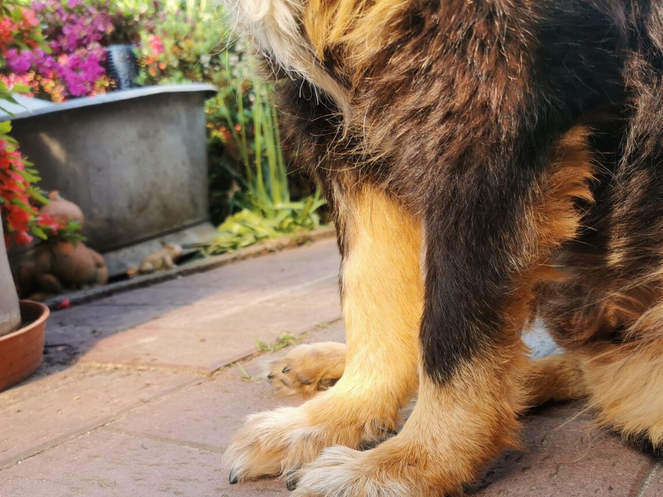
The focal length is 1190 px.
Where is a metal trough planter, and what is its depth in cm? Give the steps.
Pixel: (124, 159)
Edge pixels: (0, 118), (207, 178)
Size in the image = sqrt((207 - 0)^2 + (178 - 118)^2) = 216 px
Actual size ≈ 45.0 cm
Distance = focal length * actual size / size in the image = 1190 * 45.0 / 216 = 247.9 cm
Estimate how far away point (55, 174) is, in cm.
232.0
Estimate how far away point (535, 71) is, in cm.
98.0
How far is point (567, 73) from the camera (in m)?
0.99
